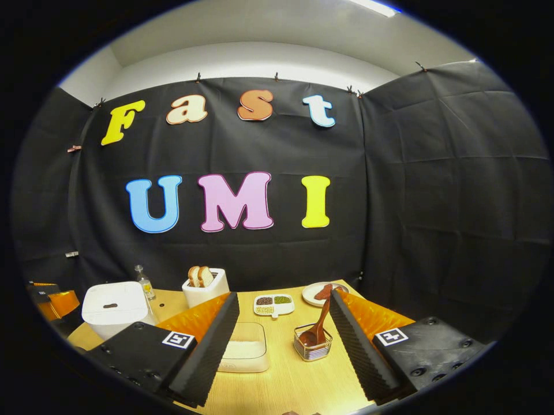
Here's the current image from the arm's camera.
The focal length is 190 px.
1. Find the distance between point 165,145 and the camera.
77.6 cm
2. Depth estimate for point 326,183, please.
99.1 cm
3. Are the camera and point 186,203 separated by more than 200 cm? Write 1 for yes and 0 for no.
0
4. the depth at point 384,284?
87.4 cm
5. Find the distance between point 266,94 and point 186,203.
85.9 cm
6. Checking: how far is point 351,171 from my camera right now?
104.4 cm
